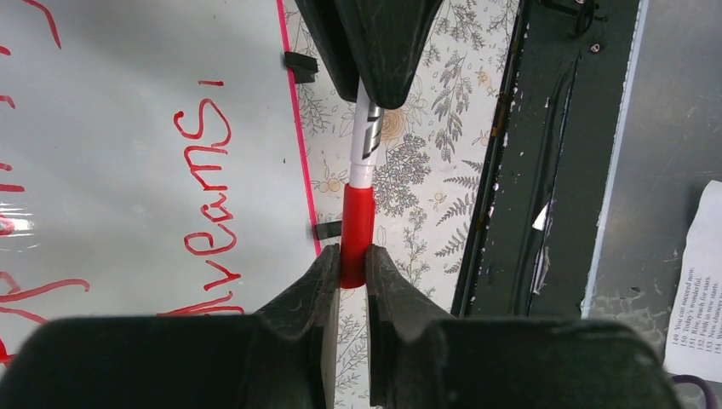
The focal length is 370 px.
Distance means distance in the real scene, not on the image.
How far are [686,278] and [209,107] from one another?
496mm

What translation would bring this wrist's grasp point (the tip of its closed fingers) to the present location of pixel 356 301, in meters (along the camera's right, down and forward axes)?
(-0.004, 0.069, 0.198)

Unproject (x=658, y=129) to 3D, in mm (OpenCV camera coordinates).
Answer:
(318, -84, 388)

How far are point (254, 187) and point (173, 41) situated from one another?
0.106 meters

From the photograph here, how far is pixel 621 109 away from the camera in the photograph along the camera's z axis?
1.254 ft

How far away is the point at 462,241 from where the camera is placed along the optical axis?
361mm

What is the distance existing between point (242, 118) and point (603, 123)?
0.358 m

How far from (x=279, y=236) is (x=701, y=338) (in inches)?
18.06

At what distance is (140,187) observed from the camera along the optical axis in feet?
0.667

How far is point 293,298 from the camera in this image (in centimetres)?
8.9

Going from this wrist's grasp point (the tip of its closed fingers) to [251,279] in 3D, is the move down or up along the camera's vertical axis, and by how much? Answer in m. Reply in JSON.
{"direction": "down", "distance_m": 0.031}

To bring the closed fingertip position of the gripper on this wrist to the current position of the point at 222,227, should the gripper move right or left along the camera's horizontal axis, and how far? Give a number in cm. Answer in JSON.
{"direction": "left", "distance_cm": 9.1}

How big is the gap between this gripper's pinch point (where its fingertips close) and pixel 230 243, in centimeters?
13.1

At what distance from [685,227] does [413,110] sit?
1.068 feet

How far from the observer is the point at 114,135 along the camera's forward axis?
0.639ft

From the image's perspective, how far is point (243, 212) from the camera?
258 mm

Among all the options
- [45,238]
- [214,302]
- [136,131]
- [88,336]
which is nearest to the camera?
[88,336]

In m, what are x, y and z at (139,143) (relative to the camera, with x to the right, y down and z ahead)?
(-0.126, -0.036, 0.205)

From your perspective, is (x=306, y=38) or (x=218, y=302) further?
(x=306, y=38)

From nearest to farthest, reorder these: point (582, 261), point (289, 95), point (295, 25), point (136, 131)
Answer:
1. point (136, 131)
2. point (289, 95)
3. point (295, 25)
4. point (582, 261)

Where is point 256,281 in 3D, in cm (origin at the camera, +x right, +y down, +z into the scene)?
(-7.5, 5.2, 26.0)

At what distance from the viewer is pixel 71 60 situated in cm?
18.2

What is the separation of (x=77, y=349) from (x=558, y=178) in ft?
1.347

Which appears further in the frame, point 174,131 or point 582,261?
point 582,261

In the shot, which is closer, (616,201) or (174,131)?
(174,131)

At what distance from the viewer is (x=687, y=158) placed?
394mm

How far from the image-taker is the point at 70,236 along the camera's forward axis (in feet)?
0.571
